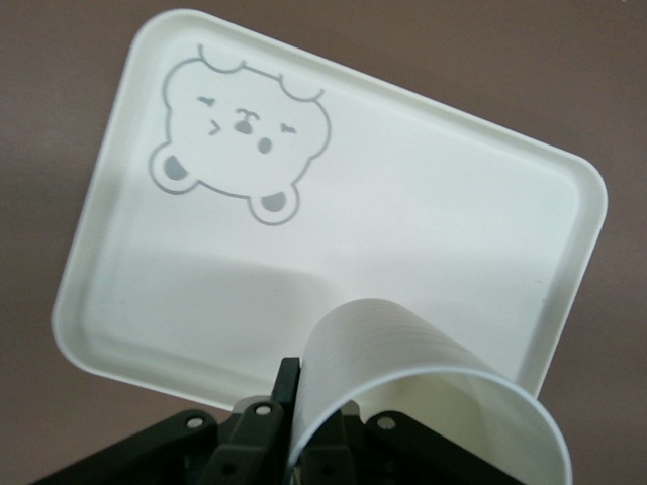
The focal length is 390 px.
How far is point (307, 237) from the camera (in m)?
0.25
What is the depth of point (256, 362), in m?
0.25
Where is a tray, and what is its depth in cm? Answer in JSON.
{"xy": [404, 232], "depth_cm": 25.2}
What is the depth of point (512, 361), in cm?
26.6
